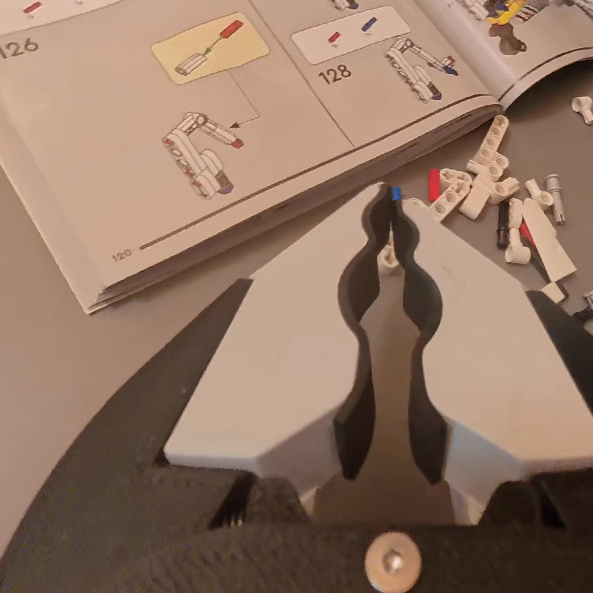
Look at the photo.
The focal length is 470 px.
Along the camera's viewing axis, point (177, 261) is 165 millimetres out.
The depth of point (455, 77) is 186 millimetres.
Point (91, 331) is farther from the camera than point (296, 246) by 51 millimetres.
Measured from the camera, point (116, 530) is 66 millimetres away.
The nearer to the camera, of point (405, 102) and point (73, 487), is point (73, 487).
